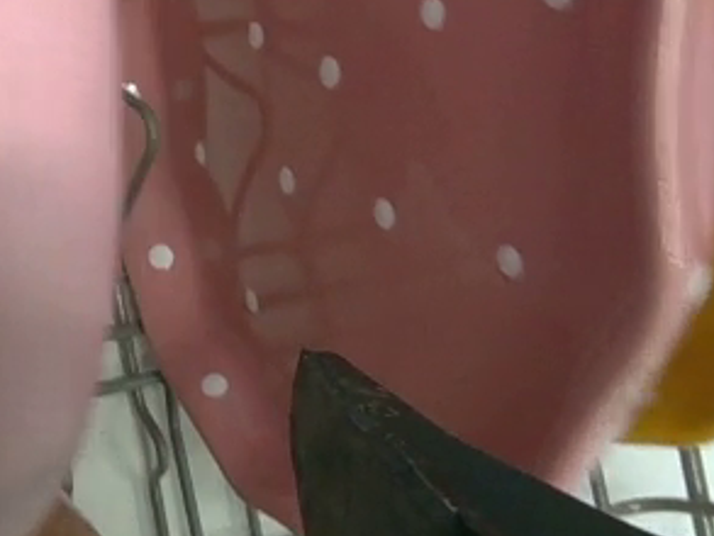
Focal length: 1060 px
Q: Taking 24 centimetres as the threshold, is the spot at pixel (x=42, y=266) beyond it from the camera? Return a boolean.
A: false
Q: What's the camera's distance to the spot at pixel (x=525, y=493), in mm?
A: 99
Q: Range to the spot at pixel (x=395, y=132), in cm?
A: 19.8
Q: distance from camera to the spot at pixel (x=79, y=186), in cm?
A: 10.3
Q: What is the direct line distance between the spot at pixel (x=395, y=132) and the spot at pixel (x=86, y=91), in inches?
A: 4.1
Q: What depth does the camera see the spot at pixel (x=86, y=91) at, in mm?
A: 99
